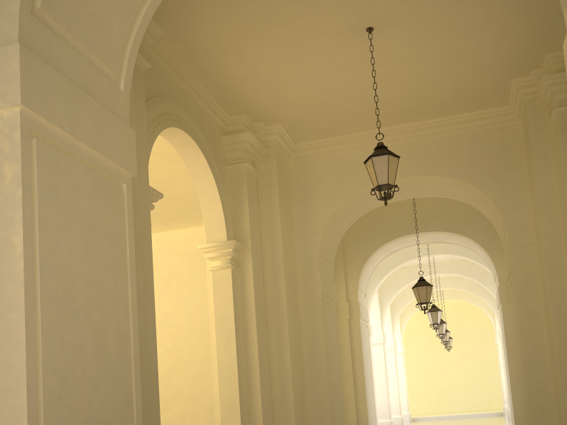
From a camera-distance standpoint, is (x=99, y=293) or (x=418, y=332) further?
(x=418, y=332)

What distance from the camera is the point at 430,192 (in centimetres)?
1319

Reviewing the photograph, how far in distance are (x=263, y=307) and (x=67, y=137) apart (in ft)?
22.1

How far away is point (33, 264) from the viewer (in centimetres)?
413

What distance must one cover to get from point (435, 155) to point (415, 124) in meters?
0.69

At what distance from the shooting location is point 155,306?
18118 mm

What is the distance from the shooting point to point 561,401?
9.67m

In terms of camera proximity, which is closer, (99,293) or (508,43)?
(99,293)

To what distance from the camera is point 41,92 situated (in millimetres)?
4554

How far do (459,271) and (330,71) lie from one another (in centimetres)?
1632

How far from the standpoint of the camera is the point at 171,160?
13.6 m

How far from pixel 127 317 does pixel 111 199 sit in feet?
3.17

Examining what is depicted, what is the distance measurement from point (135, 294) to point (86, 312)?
29.4 inches

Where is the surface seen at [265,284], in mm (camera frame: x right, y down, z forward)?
(-325, 1282, 11282)

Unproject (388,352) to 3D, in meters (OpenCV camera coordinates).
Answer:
(4.85, 6.41, 28.37)

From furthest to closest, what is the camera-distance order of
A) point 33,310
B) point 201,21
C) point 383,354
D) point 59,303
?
point 383,354 → point 201,21 → point 59,303 → point 33,310

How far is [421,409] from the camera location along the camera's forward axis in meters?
35.9

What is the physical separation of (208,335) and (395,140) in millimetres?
8080

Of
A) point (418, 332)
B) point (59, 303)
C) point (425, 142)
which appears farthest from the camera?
point (418, 332)

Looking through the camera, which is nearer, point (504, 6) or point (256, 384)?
point (504, 6)

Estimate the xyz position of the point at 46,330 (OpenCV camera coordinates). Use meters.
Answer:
(-1.56, 0.77, 4.11)

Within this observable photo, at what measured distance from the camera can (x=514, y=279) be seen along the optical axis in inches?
441

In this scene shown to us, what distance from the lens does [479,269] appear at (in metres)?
24.5
